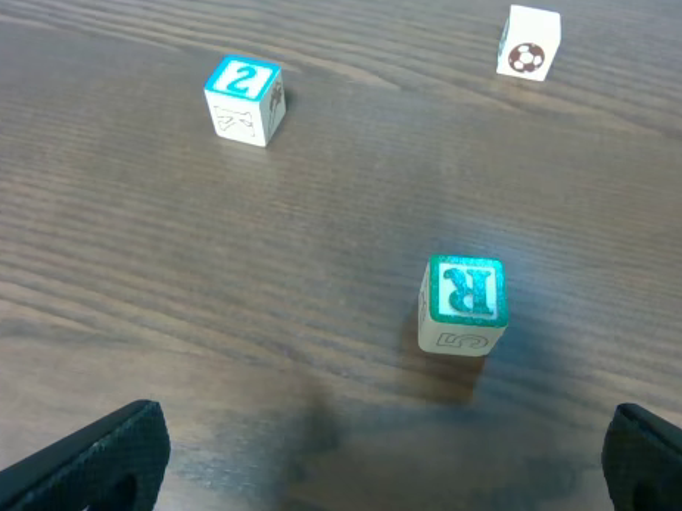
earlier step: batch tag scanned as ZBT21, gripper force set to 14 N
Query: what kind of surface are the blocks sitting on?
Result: dark brown wood-grain surface
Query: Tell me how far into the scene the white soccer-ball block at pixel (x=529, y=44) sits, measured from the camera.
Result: The white soccer-ball block at pixel (x=529, y=44) sits about 10.8 inches away.
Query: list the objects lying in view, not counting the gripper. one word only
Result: blocks
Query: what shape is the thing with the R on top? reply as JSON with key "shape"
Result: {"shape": "cube"}
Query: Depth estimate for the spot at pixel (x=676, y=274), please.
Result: Somewhere near 8.6 inches.
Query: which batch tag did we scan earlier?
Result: ZBT21
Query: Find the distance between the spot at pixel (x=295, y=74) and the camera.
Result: Estimated at 11.5 inches.
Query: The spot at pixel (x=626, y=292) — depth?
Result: Maybe 8.4 inches.
